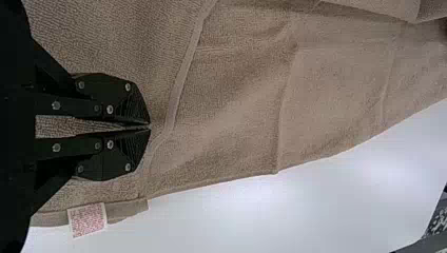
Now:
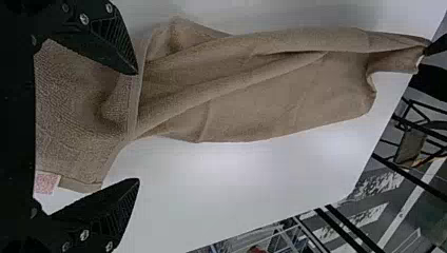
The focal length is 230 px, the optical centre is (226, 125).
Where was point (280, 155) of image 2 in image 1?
[327, 184]
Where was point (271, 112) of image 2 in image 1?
[310, 125]
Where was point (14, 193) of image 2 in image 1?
on the gripper
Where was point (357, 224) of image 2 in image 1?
out of view
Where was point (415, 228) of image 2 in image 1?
out of view
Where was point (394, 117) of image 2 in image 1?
out of view
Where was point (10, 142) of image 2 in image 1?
on the gripper
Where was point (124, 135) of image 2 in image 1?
moved
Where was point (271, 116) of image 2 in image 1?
[311, 131]
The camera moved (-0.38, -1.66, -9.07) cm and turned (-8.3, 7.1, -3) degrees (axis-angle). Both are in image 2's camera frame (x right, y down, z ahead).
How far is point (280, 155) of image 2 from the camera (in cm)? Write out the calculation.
Same point in image 1: (327, 184)
Lens distortion: small
Corrected for the turn = (327, 184) rotated by (8.3, -7.1, 3) degrees = (290, 152)
Disparity in x = 290 − 280 = 10 px
Pixels from centre = 290 − 226 = 64 px
Depth = (focal length × move right − pixels from centre × move ahead) / disparity = (230 × (-0.38) − 64 × (-9.07)) / 10 = (-87.4 − (-580.48)) / 10 = 493.08 / 10 = 49.3 cm
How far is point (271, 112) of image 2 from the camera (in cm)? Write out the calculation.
Same point in image 1: (310, 125)
Lens distortion: small
Corrected for the turn = (310, 125) rotated by (8.3, -7.1, 3) degrees = (280, 96)
Disparity in y = 96 − 112 = -16 px
Pixels from centre = 96 − 125 = -29 px
Depth = (focal length × move down − pixels from centre × move ahead) / disparity = (230 × (-1.66) − (-29) × (-9.07)) / (-16) = (-381.8 − 263.03) / (-16) = -644.83 / (-16) = 40.3 cm
